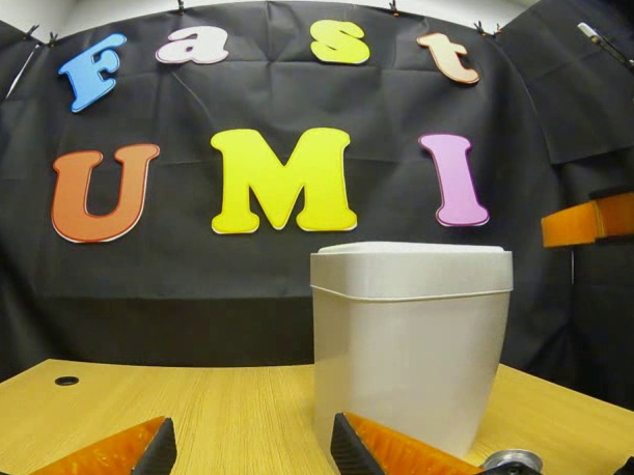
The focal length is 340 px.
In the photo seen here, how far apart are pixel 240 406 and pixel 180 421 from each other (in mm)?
110

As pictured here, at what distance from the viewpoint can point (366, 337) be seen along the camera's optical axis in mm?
269

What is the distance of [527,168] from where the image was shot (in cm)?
81.4

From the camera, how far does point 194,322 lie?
0.675 m

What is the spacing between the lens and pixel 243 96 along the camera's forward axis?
30.48 inches

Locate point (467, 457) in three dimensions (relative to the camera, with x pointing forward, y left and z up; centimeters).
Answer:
(29.0, -20.4, -28.6)

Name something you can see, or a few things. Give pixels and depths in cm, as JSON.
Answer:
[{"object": "desk", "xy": [239, 421], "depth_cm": 40.1}]

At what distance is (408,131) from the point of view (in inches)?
33.03

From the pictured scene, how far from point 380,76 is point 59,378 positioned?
46.71 inches

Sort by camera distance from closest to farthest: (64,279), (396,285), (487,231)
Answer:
(396,285), (64,279), (487,231)

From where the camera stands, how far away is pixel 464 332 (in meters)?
0.276

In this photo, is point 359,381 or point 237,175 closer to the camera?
point 359,381

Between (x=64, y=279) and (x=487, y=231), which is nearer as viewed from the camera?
(x=64, y=279)

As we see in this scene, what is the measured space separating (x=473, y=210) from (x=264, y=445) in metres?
0.766

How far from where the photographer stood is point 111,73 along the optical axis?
74.2 cm

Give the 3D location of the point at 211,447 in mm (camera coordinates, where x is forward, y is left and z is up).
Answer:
(317, 122, -293)

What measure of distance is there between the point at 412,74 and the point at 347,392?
0.972 meters

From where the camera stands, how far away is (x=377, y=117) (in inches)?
32.87
